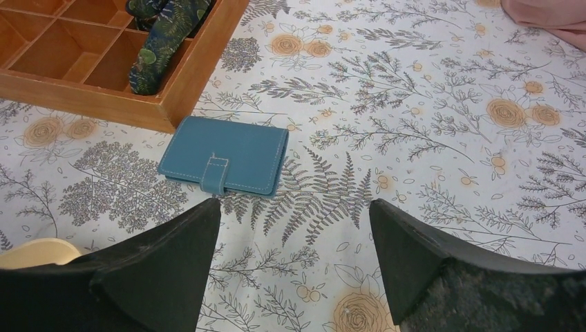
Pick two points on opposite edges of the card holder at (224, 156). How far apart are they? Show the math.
Actual size ≈ 10.7 cm
Edges: (165, 149), (282, 166)
Apparent size = √((282 − 165)² + (166 − 149)²) = 118 px
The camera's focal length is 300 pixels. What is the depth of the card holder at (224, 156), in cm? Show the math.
Depth = focal length × actual size / apparent size = 300 × 10.7 / 118 = 27.2 cm
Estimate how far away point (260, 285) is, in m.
0.240
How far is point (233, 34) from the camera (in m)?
0.383
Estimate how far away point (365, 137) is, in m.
0.305
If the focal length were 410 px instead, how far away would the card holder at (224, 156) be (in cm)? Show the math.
Depth = focal length × actual size / apparent size = 410 × 10.7 / 118 = 37.2 cm
